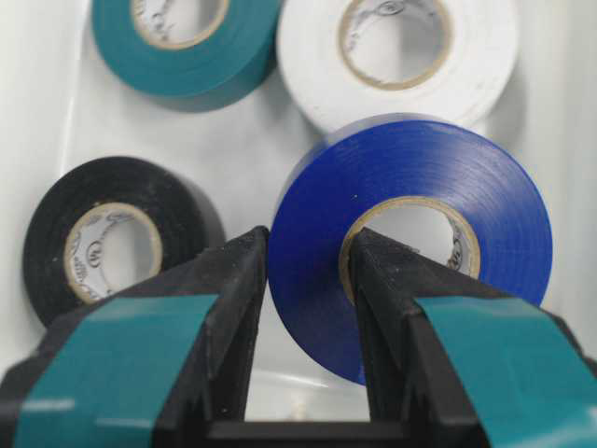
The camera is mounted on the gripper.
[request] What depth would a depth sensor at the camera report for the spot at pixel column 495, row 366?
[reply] I'd say 0.072m.
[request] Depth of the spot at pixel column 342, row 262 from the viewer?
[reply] The depth is 0.142m.
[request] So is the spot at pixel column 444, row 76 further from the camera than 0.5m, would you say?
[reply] no
